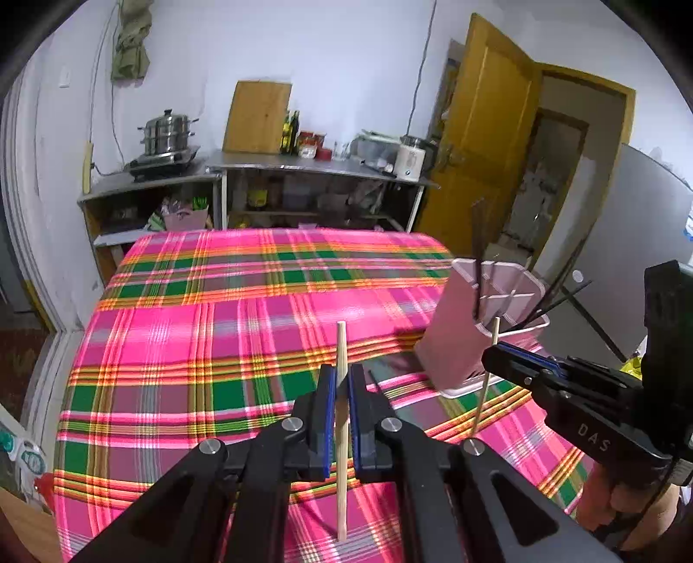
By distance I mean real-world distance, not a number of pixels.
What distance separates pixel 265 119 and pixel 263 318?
132.8cm

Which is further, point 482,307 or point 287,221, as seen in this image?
point 287,221

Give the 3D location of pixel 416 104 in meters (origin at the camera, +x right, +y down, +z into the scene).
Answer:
(0.478, -1.314, 1.349)

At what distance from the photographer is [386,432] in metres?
0.07

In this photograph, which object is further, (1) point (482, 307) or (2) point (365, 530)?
(1) point (482, 307)

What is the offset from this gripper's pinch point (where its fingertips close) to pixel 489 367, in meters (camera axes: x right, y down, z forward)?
(0.101, 0.010, 0.029)

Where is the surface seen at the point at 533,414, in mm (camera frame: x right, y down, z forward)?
(276, 161, 288)

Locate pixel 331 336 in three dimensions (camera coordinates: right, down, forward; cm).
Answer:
(-1.6, 4.3, 34.5)

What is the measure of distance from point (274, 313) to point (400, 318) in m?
0.18

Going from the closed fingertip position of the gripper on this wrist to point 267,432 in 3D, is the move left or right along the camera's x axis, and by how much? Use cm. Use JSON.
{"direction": "left", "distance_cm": 2.4}

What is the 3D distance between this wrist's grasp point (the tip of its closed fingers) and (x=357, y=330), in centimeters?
23.0

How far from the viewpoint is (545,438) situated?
0.842 feet

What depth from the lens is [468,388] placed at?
1.000 feet

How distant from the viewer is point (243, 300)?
36.5cm

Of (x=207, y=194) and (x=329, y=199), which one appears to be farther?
(x=329, y=199)

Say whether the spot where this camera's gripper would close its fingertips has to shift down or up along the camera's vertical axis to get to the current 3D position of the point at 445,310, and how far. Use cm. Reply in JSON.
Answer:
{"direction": "up", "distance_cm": 2.6}

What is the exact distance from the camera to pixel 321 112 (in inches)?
49.27

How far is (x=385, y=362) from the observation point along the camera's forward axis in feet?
1.07

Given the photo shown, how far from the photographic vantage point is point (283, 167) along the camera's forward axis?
3.356ft

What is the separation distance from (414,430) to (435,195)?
162.3cm

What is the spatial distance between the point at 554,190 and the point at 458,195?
9.040 feet

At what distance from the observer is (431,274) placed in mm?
532

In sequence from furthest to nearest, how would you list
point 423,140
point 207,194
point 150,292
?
point 423,140, point 207,194, point 150,292

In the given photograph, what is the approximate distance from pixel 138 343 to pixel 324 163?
4.032 feet

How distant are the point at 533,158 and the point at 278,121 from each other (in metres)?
3.29

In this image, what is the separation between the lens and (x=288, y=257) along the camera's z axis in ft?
1.57

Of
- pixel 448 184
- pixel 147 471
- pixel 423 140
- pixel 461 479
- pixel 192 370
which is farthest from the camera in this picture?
pixel 448 184
